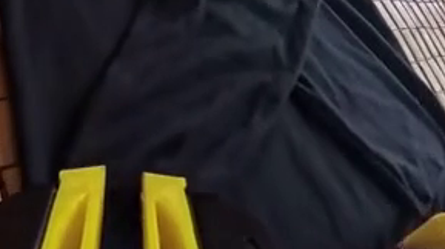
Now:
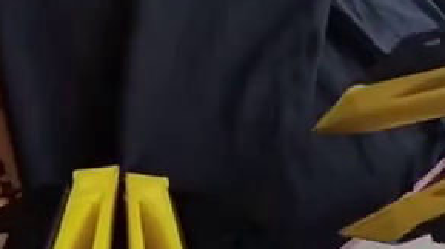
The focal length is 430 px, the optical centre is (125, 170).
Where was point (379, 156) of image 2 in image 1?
[347, 226]
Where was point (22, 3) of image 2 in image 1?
[43, 79]
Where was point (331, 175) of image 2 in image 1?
[305, 245]
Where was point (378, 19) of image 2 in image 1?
[354, 106]
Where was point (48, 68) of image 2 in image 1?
[61, 135]
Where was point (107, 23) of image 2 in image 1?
[113, 102]
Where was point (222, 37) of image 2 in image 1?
[212, 119]
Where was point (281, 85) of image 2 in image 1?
[262, 163]
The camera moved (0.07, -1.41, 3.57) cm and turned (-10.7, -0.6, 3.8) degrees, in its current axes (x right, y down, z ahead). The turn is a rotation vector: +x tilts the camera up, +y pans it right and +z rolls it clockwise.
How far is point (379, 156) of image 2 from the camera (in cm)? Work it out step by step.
Same point in image 1: (347, 226)
Lens distortion: too large to triangulate
Depth by eye ≈ 28.6 cm
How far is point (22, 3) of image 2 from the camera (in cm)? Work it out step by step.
Same point in image 1: (43, 79)
Lens distortion: too large to triangulate
Depth by eye ≈ 22.8 cm
